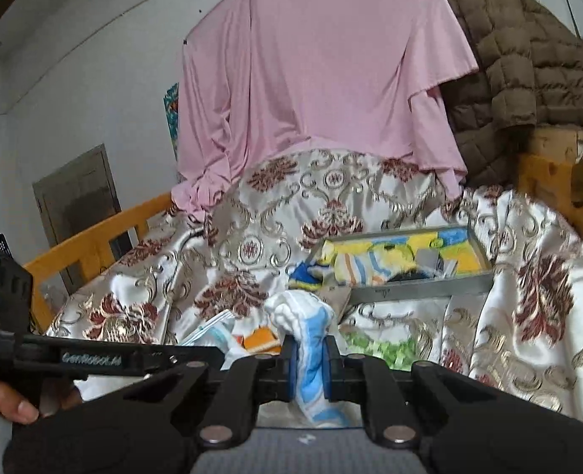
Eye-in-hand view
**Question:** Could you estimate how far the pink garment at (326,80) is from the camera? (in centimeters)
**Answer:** Approximately 109 cm

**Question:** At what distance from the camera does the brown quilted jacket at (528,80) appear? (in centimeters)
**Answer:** Approximately 50 cm

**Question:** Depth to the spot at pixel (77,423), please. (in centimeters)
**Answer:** Approximately 4 cm

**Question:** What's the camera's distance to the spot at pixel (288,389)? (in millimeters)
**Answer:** Approximately 88 mm

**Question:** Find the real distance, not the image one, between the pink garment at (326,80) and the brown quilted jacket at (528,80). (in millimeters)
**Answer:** Approximately 755 mm

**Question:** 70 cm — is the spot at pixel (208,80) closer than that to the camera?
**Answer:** Nope

